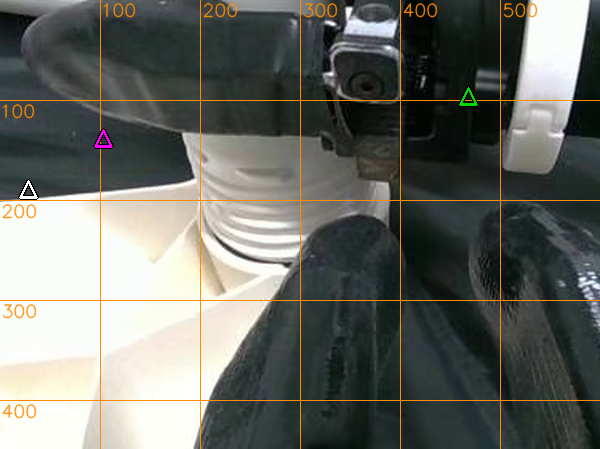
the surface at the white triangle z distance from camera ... 26.8 centimetres.
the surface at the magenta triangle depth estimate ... 27.7 centimetres.
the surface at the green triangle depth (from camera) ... 11.8 centimetres.
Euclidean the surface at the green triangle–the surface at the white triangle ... 20.2 centimetres.
